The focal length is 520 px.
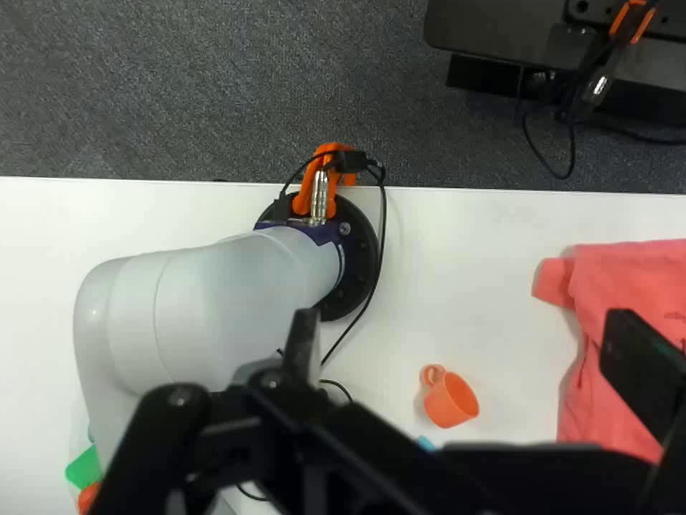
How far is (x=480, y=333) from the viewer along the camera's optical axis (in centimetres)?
60.9

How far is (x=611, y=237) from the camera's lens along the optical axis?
1.838 ft

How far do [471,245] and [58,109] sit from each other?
1479 millimetres

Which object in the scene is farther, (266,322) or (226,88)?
(226,88)

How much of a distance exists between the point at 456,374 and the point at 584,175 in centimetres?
86.5

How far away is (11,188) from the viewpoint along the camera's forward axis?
2.412 ft

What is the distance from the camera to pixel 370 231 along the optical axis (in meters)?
0.609

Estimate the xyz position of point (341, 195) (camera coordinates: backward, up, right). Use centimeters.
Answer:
(-62.2, 7.3, -0.1)

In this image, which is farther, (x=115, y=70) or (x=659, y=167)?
(x=115, y=70)

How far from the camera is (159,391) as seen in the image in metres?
0.109

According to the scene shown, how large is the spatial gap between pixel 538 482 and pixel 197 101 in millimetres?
1530

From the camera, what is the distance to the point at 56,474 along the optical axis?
2.611ft

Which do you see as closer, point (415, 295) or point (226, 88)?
point (415, 295)

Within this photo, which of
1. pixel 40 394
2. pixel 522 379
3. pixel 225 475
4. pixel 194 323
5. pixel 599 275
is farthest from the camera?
pixel 40 394

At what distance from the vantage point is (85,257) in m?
0.724

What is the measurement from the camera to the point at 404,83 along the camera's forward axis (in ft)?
4.359

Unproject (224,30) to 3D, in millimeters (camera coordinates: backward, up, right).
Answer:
(-1424, 612, -318)

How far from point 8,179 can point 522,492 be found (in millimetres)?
824

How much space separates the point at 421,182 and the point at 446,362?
31.73 inches

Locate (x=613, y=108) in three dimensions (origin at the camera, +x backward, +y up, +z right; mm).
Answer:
(-1166, 336, 611)

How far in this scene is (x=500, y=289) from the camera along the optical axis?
596 mm

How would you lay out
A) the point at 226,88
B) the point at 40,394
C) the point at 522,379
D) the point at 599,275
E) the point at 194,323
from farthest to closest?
the point at 226,88
the point at 40,394
the point at 522,379
the point at 599,275
the point at 194,323

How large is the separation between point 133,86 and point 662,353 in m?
1.631
